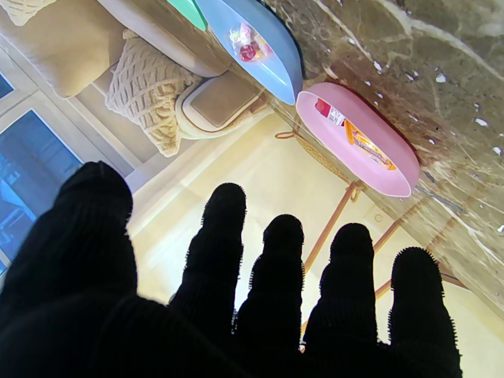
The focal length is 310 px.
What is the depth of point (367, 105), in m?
0.245
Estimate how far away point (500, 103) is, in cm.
13.8
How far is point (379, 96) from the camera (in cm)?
21.9
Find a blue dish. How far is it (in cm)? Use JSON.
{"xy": [230, 8], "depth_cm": 24.7}
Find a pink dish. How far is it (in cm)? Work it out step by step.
Pixel: (383, 133)
Edges: (308, 88), (413, 189)
Apparent size = √((413 − 308)² + (189 − 88)²) = 146 px
Physical size ≈ 11.9 cm
Depth = focal length × physical size / apparent size = 310 × 11.9 / 146 = 25.3 cm
